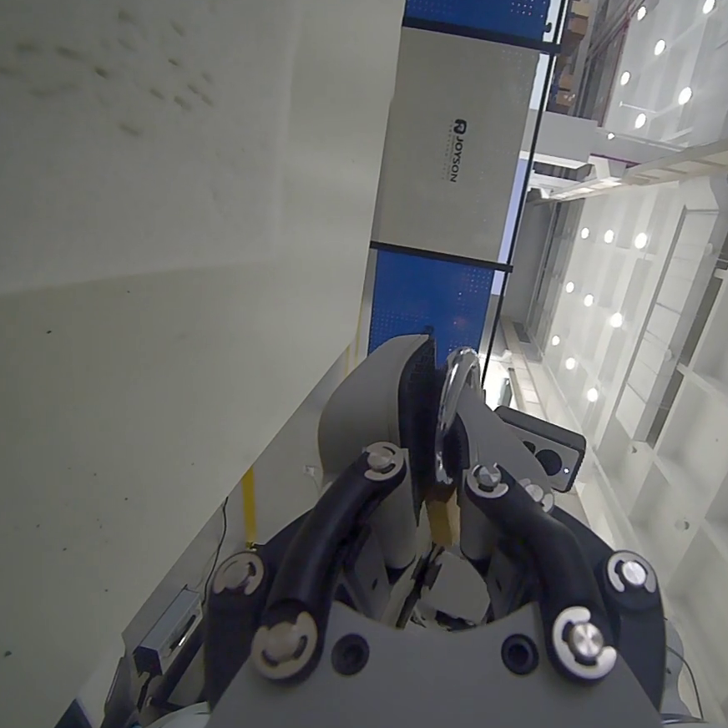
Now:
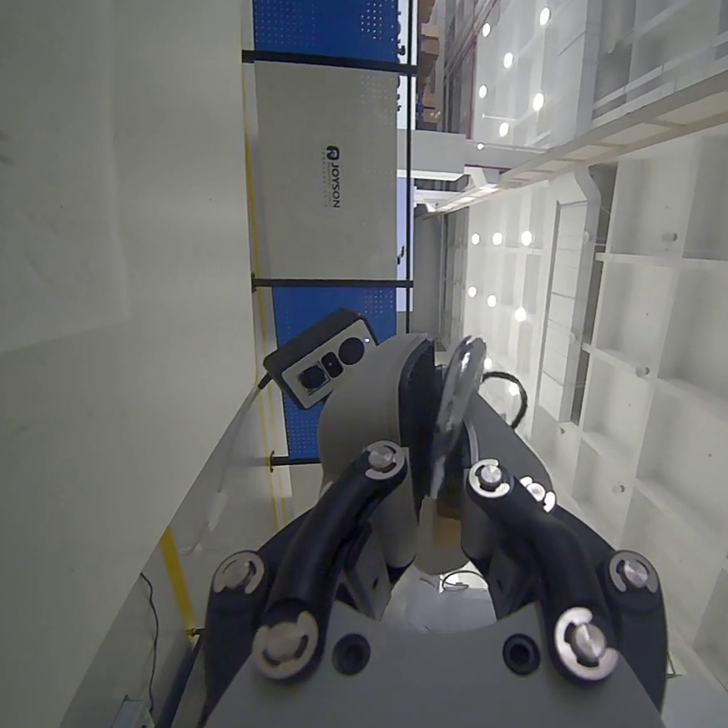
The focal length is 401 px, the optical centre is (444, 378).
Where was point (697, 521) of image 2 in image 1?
out of view
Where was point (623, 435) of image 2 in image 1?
[701, 470]
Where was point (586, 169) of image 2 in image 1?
[724, 176]
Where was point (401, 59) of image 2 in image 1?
[546, 37]
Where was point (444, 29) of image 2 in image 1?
[596, 9]
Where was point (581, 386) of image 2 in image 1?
[666, 408]
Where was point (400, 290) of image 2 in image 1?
[498, 273]
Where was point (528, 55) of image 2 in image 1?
[682, 45]
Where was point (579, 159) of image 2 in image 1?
[719, 163]
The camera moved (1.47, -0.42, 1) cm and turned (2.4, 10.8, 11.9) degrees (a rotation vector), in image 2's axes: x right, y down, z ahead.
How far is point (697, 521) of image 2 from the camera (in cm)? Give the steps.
Match in image 1: out of view, so can't triangulate
Estimated depth: about 457.6 cm
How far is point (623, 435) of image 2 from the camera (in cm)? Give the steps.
Match in image 1: (701, 470)
Lens distortion: small
Without the rotation = (701, 470) rotated by (-2.4, -10.8, -11.9) degrees = (620, 435)
Disparity in x = 620 - 623 = -3 px, too small to triangulate
Estimated depth: about 581.5 cm
